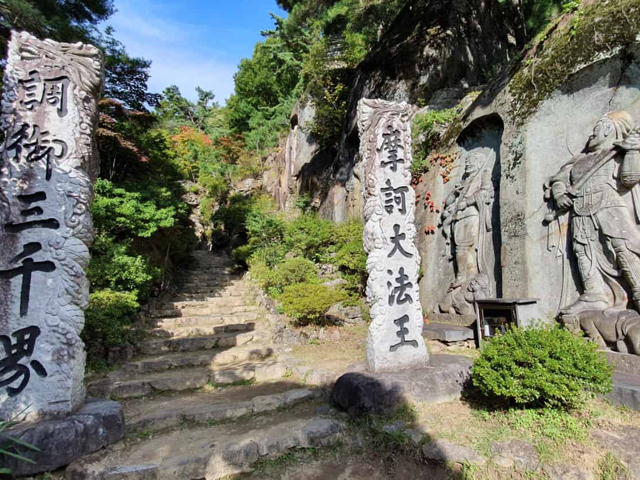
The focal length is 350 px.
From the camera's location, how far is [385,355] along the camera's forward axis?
4586 millimetres

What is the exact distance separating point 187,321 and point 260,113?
56.0 feet

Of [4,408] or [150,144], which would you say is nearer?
[4,408]

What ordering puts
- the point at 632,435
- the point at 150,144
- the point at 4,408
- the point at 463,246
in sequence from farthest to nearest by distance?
the point at 150,144 → the point at 463,246 → the point at 4,408 → the point at 632,435

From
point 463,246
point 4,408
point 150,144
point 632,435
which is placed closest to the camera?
point 632,435

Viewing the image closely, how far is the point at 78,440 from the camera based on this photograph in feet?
11.2

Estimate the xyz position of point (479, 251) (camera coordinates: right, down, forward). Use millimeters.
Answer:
(3345, 247, 7062)

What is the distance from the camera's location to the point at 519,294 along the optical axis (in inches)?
230

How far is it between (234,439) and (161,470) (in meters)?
0.71

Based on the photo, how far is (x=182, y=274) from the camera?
448 inches

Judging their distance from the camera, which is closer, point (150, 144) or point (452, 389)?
point (452, 389)

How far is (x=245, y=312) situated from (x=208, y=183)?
39.5 feet

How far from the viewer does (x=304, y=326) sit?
296 inches

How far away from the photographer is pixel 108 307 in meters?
6.20

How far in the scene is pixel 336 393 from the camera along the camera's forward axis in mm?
4358

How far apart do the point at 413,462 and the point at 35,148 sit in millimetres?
4966

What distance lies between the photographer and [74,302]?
392 cm

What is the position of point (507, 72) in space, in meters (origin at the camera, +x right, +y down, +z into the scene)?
(3.82, -3.40, 6.82)

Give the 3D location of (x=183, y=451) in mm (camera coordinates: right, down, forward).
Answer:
(-1309, 2059, 3572)

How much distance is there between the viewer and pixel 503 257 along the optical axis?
625 centimetres

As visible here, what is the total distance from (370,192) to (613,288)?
3.82 metres

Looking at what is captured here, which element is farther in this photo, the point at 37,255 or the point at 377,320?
the point at 377,320

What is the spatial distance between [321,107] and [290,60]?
757 centimetres
